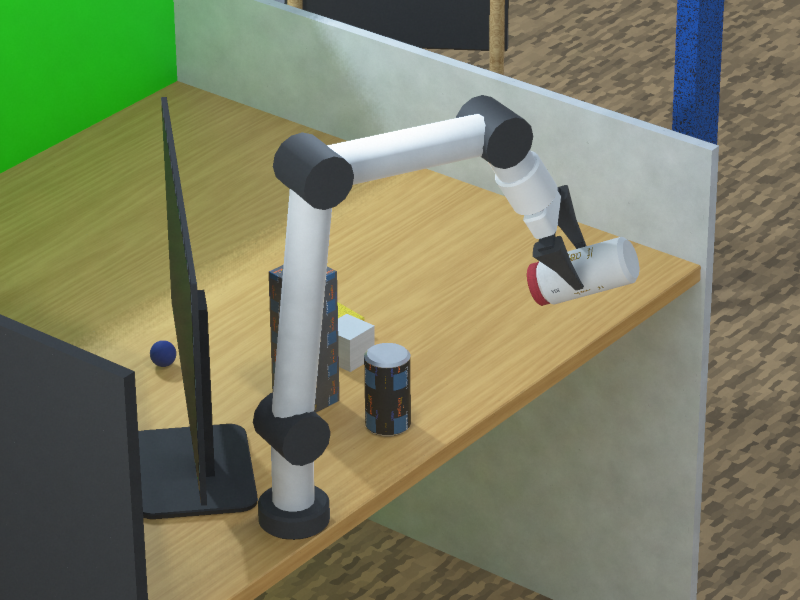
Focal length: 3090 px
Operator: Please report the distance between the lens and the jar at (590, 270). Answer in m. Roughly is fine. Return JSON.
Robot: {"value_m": 4.3}
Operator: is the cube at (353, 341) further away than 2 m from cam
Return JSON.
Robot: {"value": true}
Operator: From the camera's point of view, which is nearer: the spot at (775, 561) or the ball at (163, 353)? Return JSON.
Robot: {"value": "ball at (163, 353)"}
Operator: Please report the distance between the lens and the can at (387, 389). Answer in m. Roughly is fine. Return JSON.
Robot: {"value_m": 4.4}
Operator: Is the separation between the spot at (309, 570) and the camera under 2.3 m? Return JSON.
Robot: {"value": false}
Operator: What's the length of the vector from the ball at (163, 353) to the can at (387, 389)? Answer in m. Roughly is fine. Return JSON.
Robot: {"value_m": 0.4}
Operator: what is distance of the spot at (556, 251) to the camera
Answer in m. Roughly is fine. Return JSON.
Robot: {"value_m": 4.2}
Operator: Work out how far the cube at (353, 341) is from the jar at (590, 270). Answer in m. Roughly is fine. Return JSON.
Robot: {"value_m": 0.4}
